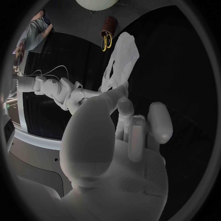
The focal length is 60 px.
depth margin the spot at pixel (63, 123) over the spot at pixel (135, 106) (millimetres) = 553
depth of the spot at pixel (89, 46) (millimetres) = 890
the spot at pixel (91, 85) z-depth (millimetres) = 1175
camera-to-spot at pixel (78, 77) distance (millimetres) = 1024
